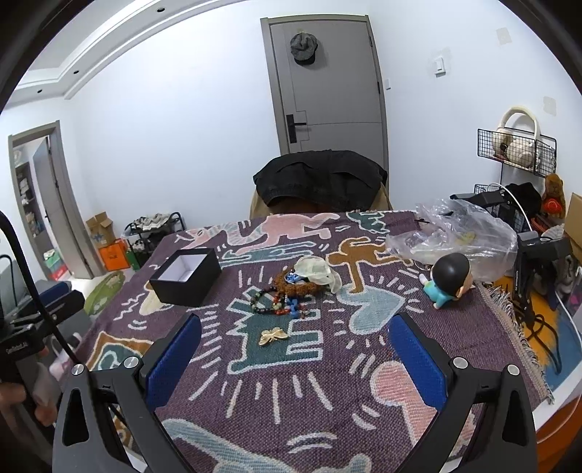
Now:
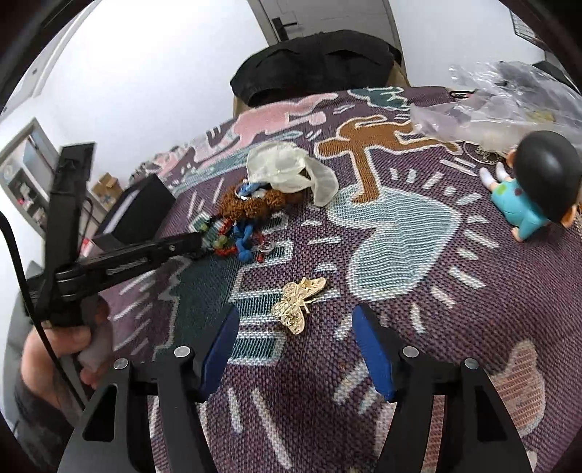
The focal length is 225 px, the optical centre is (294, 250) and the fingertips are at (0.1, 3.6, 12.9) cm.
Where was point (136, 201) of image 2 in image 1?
[200, 268]
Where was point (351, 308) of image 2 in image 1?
[352, 337]
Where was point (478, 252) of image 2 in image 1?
[412, 315]
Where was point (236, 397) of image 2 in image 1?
[298, 379]
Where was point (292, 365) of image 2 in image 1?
[328, 359]
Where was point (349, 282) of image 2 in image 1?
[350, 327]
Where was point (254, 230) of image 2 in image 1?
[298, 302]
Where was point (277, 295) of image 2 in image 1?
[315, 333]
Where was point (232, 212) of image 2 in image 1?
[288, 290]
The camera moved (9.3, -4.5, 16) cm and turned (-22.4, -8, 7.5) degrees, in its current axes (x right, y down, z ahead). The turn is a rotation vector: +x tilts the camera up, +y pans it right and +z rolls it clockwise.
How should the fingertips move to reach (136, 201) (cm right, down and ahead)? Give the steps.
Same point in image 1: (200, 268)
Lens distortion: too large to triangulate
Estimated depth ≈ 24.8 cm
Right of the camera ≈ -21.7 cm
Down from the camera ≈ -6.8 cm
Offset = (right, down, depth) - fingertips = (-21.7, -6.8, 24.8) - (0.1, 3.6, 12.9) = (-21.8, -10.4, 11.9) cm
If I closed now, would that point be between the fingertips? no
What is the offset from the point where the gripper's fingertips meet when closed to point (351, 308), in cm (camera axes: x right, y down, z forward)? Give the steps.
Same point in image 1: (352, 337)
Lens distortion: too large to triangulate
Estimated depth ≈ 13.5 cm
Right of the camera ≈ 3.6 cm
Down from the camera ≈ 3.7 cm
Offset = (right, down, depth) - fingertips = (3.6, 3.7, 13.5) - (0.1, 3.6, 12.9) = (3.5, 0.1, 0.6) cm
If I closed now, would that point be between the fingertips? maybe
